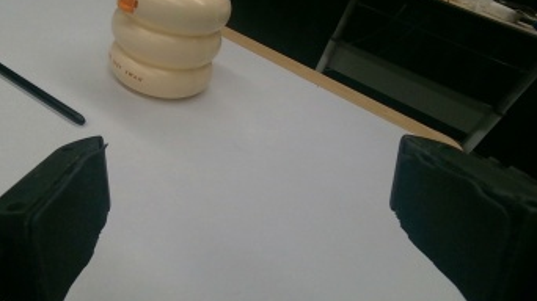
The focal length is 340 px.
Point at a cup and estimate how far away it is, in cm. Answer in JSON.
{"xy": [167, 29], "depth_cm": 27.8}
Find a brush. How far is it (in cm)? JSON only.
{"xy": [21, 82], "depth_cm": 28.1}
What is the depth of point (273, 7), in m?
2.045
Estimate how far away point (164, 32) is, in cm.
28.2
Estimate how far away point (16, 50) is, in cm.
32.3
